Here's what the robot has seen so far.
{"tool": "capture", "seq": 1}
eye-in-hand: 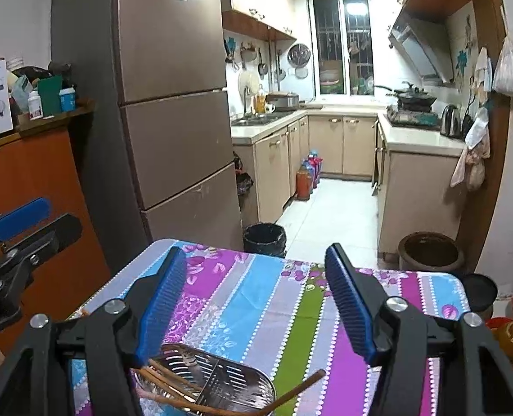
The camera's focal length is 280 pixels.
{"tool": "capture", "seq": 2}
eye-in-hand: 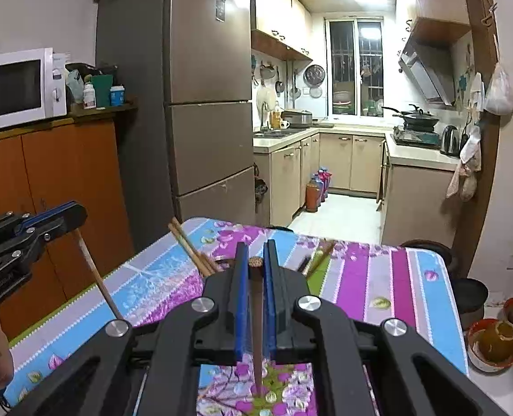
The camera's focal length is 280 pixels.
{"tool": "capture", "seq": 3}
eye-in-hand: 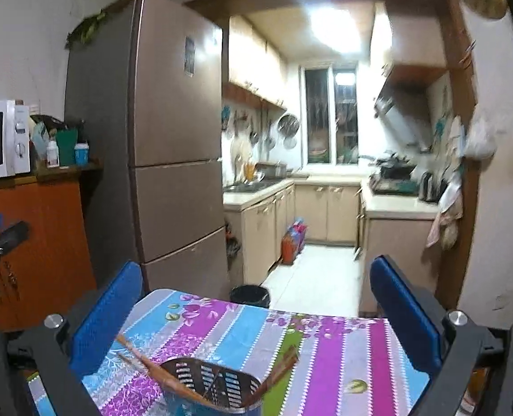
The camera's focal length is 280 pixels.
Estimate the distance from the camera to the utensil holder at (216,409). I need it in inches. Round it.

Looks like 10 inches.

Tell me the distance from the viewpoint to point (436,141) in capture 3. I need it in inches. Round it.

It's 66 inches away.

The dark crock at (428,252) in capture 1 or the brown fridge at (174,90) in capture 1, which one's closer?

Should be the brown fridge.

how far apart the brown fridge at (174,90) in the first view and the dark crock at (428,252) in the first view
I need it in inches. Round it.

Approximately 60 inches.

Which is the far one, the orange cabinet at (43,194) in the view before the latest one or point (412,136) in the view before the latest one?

The more distant is point (412,136) in the view before the latest one.

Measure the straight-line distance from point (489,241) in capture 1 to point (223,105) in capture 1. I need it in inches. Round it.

Just about 58 inches.

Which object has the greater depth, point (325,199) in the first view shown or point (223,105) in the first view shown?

Point (325,199) in the first view shown, it's more distant.

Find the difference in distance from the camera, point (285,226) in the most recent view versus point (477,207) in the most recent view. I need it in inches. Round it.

Looks like 70 inches.

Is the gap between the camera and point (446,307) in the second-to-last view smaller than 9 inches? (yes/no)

no

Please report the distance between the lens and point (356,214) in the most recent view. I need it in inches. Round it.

Approximately 115 inches.

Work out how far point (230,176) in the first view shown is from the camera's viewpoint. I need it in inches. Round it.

Somewhere near 50 inches.

